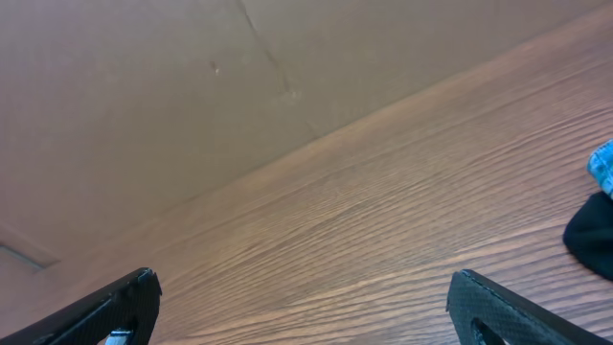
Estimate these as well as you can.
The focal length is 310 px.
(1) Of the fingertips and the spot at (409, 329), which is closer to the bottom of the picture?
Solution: the spot at (409, 329)
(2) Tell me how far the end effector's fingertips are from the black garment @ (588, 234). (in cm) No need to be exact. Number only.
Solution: 24
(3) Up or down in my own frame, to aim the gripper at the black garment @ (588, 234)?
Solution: down
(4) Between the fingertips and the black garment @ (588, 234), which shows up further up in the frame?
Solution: the black garment @ (588, 234)
